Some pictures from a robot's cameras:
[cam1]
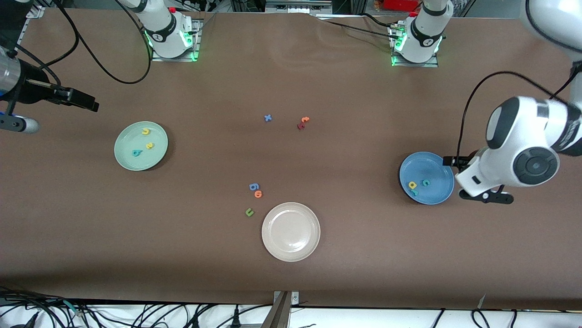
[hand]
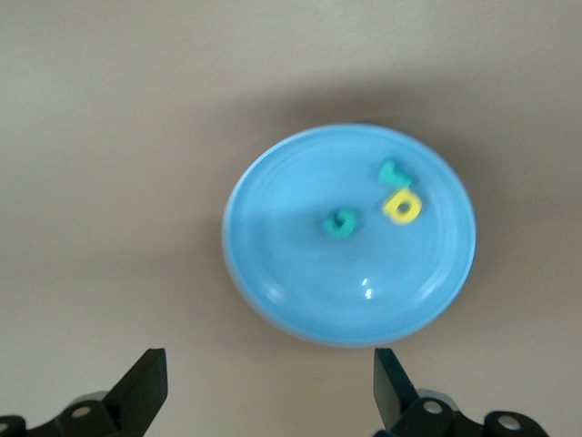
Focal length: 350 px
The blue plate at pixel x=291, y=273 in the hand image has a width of 0.19 meters.
